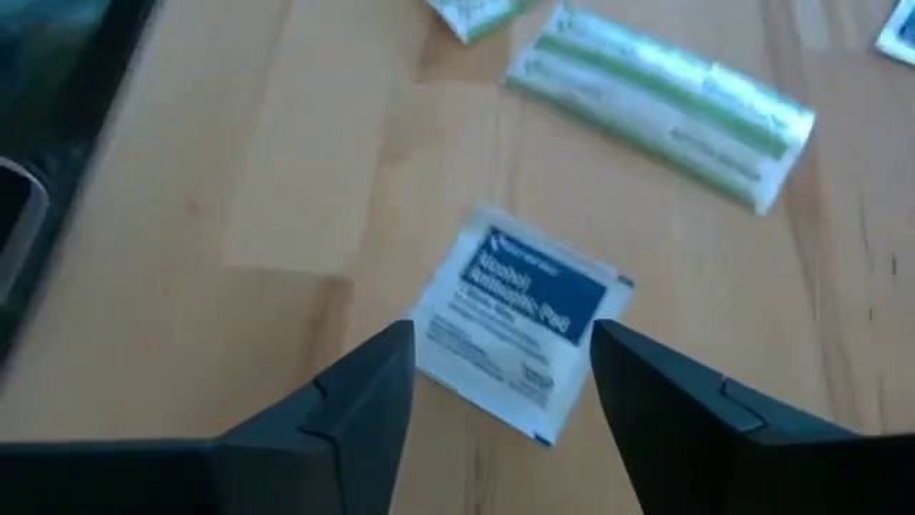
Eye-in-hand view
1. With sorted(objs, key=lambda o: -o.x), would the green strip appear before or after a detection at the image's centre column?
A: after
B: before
B
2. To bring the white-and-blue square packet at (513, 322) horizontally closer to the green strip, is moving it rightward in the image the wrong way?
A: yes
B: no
B
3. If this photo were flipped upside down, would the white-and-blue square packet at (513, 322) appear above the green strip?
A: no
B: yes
B
